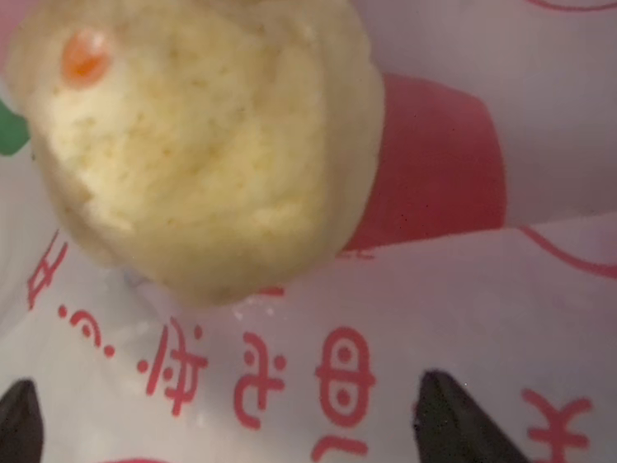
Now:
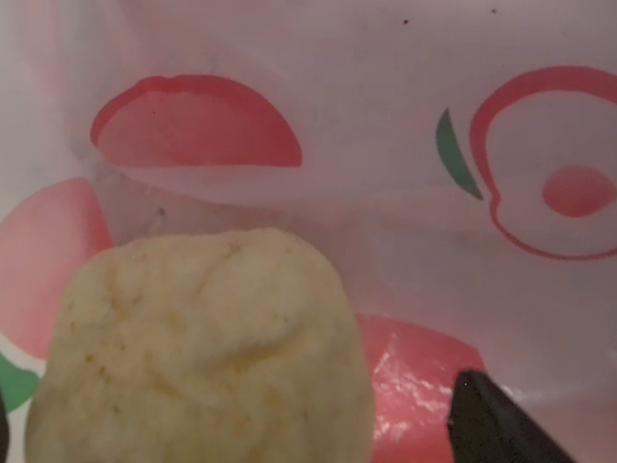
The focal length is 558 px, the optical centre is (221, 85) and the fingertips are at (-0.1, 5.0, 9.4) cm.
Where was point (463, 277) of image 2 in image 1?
[472, 27]
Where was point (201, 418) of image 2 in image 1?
[209, 11]
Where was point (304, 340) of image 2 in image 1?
out of view
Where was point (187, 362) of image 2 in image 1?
out of view
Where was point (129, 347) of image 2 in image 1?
out of view
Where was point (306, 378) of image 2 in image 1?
[320, 21]
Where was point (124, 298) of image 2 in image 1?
out of view
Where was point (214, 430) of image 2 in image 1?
[223, 22]
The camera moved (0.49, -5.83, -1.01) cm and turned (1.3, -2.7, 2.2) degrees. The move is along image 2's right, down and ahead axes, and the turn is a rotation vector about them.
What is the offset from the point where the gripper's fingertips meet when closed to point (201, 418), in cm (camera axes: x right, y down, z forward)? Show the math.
In image 1: (209, 11)
Lens distortion: small
Without the rotation = (209, 11) rotated by (-1.3, 2.7, -2.2) degrees = (233, 24)
Shift in y = 24 - 418 = -394 px
Pixels from centre = 24 - 85 = -61 px
Depth = (focal length * move down - pixels from centre * move ahead) / shift = (558 * (-5.83) - (-61) * (-1.01)) / (-394) = (-3253.14 - 61.61) / (-394) = -3314.75 / (-394) = 8.4 cm
Right of the camera: about -0.3 cm
Down from the camera: about 4.7 cm
From the fingertips = (right, down, depth) - fingertips = (-0.3, 4.7, 8.4) - (-0.1, 5.0, 9.4) = (-0.2, -0.3, -1.0) cm
Between the fingers? yes
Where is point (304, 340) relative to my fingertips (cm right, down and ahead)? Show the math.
In image 1: out of view, so can't triangulate
Depth: about 10.0 cm
Right of the camera: about 1.5 cm
Down from the camera: about 4.3 cm
From the fingertips = (right, down, depth) - fingertips = (1.5, 4.3, 10.0) - (-0.1, 5.0, 9.4) = (1.6, -0.7, 0.6) cm
Between the fingers? maybe
